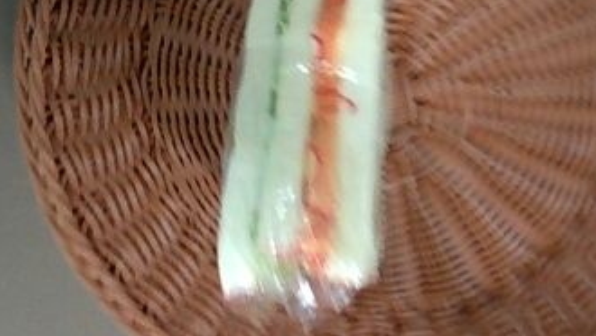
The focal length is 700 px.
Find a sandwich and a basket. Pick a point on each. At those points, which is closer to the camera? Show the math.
Sandwich: at (309, 121), depth ≈ 25.0 cm
Basket: at (582, 65), depth ≈ 30.8 cm
Depths: 25.0 < 30.8
Closer to the camera: sandwich
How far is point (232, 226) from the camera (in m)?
0.247
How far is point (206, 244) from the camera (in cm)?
33.0
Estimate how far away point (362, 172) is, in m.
0.253
